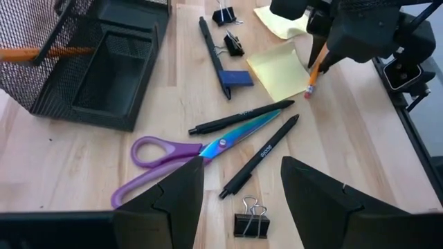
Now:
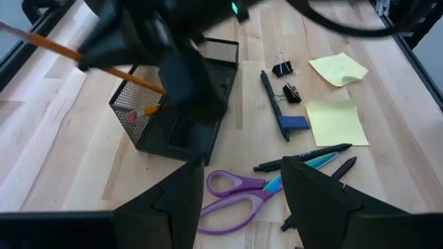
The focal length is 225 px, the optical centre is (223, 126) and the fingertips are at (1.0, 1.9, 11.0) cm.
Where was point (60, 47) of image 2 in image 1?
out of view
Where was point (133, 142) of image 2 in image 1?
[23, 106]
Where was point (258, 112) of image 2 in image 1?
[195, 66]
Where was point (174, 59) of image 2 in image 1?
out of view
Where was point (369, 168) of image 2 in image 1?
[311, 126]
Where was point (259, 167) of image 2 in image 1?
[196, 129]
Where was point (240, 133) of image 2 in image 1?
[173, 91]
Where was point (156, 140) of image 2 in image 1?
[58, 101]
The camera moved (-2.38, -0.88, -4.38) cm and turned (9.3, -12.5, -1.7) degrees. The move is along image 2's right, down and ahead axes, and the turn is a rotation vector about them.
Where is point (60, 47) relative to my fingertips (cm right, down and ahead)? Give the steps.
Same point in image 1: out of view, so can't triangulate
Depth by eye ~ 16.8 cm
Right of the camera ~ -12.3 cm
Down from the camera ~ -6.0 cm
Offset = (right, down, depth) - fingertips = (-12.3, -6.0, 16.8) - (1.0, 1.9, 11.0) = (-13.3, -7.9, 5.8) cm
Between the fingers? no
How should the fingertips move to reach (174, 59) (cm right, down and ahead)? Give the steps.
Same point in image 1: out of view, so can't triangulate
Depth by eye ~ 13.9 cm
Right of the camera = (x - centre x) * depth / focal length = (174 - 223) * 13.9 / 225 = -3.0 cm
Down from the camera = (y - centre y) * depth / focal length = (59 - 126) * 13.9 / 225 = -4.1 cm
Offset = (right, down, depth) - fingertips = (-3.0, -4.1, 13.9) - (1.0, 1.9, 11.0) = (-4.0, -6.0, 2.9) cm
Between the fingers? no
